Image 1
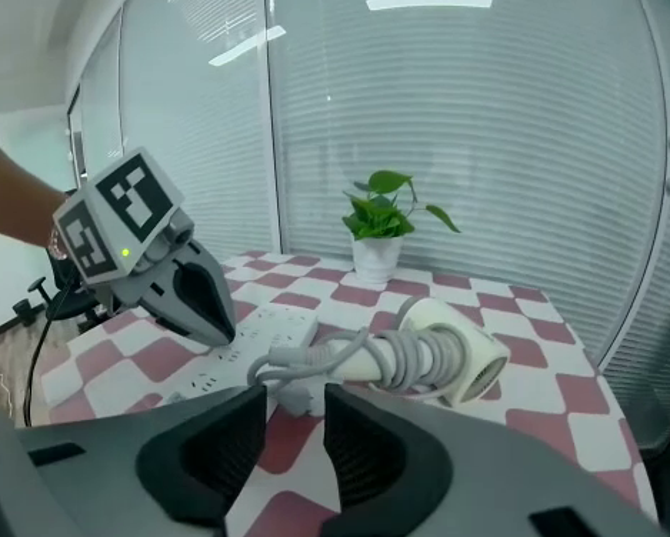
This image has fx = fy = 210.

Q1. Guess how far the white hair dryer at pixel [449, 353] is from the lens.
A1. Estimated at 17.6 cm.

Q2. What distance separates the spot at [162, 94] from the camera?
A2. Roughly 59.2 cm.

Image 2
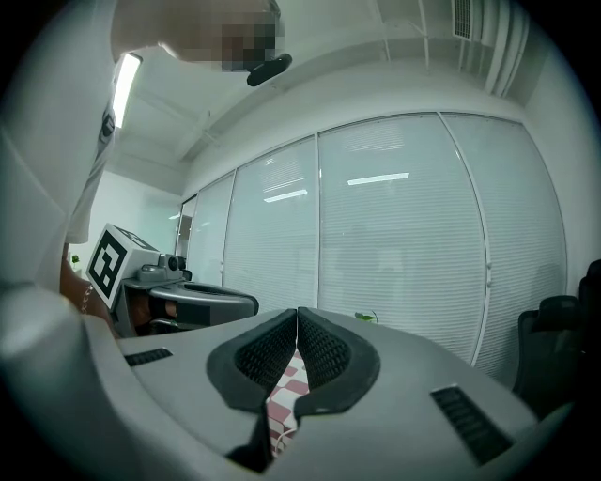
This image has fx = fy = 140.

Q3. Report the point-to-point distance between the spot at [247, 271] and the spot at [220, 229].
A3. Roughly 68.6 cm.

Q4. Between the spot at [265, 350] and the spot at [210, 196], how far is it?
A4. Roughly 225.1 cm.

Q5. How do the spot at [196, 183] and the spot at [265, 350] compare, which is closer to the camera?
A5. Closer: the spot at [265, 350]

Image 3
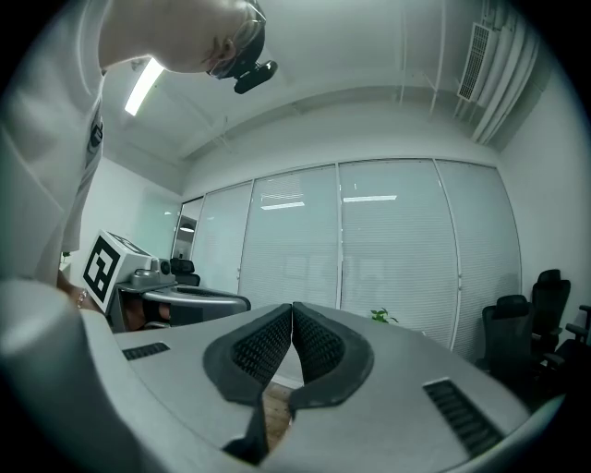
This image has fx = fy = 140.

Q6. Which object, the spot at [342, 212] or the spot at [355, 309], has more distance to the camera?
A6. The spot at [342, 212] is more distant.

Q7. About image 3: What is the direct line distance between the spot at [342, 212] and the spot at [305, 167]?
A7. Approximately 69.0 cm.

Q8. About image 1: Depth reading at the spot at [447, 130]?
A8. It's about 41.6 cm away.

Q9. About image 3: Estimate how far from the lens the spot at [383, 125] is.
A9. I'd say 129.2 cm.

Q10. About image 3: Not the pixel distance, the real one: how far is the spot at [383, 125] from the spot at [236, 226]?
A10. roughly 224.0 cm

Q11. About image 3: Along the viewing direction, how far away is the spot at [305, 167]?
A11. That's 150.3 cm.

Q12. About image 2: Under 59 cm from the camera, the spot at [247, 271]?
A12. no

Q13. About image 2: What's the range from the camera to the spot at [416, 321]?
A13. Depth: 60.0 cm.

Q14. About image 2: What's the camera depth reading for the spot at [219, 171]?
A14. Roughly 181.7 cm from the viewpoint.

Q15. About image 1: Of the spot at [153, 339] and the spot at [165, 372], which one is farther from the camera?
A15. The farther one is the spot at [153, 339].

